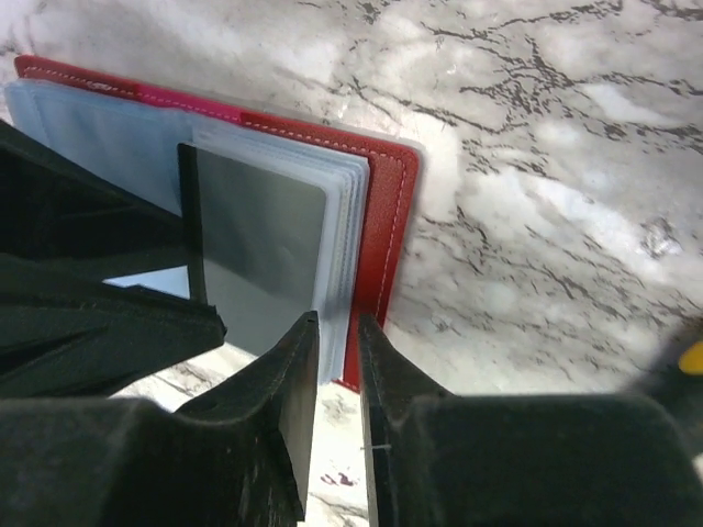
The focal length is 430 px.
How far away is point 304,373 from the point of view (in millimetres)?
110

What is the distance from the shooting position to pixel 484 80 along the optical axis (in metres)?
0.110

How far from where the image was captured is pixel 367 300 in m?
0.156

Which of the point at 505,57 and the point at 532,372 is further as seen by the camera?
the point at 532,372

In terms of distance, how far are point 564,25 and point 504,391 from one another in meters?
0.116

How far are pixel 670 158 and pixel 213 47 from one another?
131 millimetres

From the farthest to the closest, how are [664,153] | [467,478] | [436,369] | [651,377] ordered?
[436,369], [651,377], [664,153], [467,478]

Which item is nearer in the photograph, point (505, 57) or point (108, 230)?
point (505, 57)

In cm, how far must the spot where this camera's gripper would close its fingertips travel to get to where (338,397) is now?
5.9

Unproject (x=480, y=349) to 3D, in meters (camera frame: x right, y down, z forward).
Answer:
(0.044, 0.029, 0.151)

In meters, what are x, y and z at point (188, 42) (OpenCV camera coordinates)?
(-0.053, -0.071, 0.135)

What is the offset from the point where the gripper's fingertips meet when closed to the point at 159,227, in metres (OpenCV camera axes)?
(-0.065, -0.034, 0.007)

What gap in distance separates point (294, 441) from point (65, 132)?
0.487 feet

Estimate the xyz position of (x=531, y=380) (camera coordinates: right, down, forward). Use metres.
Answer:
(0.061, 0.040, 0.149)

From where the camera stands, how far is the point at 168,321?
12.1cm

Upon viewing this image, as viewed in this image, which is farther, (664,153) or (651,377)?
(651,377)

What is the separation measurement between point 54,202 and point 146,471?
0.131 m

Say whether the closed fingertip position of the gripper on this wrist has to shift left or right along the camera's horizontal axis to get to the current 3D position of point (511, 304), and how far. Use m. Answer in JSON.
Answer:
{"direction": "right", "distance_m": 0.056}

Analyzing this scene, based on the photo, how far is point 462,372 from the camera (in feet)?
0.521

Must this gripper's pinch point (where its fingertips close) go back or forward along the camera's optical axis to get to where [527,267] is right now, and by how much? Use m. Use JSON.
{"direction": "back", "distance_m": 0.019}

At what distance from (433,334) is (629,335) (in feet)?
0.200

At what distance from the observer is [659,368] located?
0.129 m

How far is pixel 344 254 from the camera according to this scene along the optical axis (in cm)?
14.3

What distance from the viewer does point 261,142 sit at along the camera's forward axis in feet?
0.454

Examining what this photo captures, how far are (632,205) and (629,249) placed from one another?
0.042 feet

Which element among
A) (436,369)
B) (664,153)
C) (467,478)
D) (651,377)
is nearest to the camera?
(467,478)

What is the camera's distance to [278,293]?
0.523 ft
